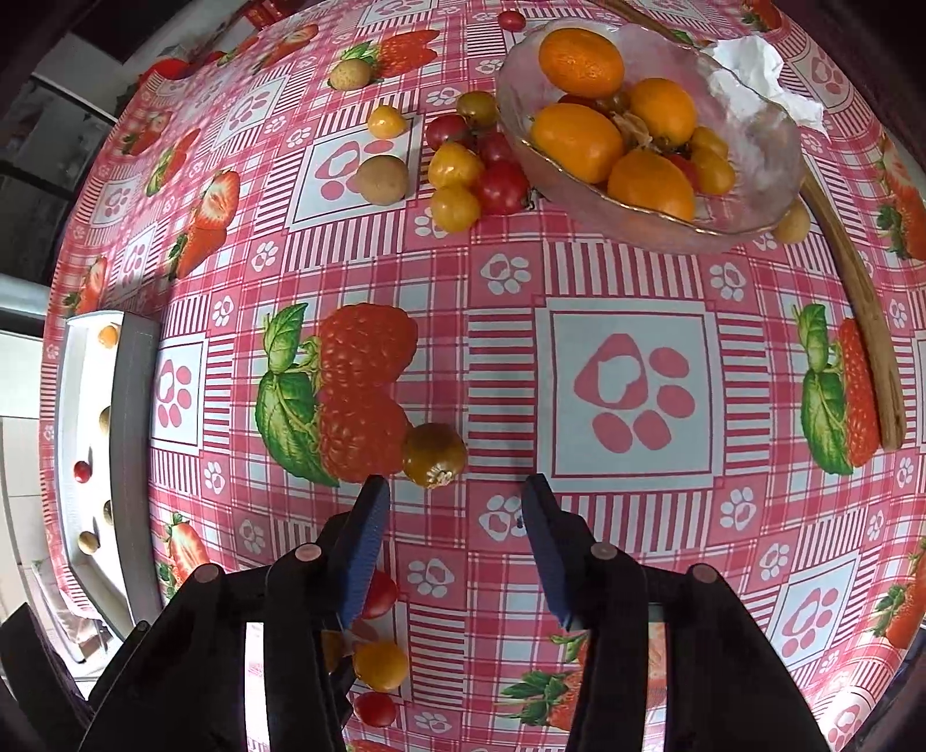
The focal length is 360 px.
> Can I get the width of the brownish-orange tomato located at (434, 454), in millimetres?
22 millimetres wide.
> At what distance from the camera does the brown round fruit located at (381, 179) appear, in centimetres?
That's 13.1 centimetres.
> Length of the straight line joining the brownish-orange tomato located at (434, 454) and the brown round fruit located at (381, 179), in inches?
My estimate is 4.6 inches.
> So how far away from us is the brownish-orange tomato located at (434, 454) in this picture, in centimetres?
Looks like 11.6 centimetres.
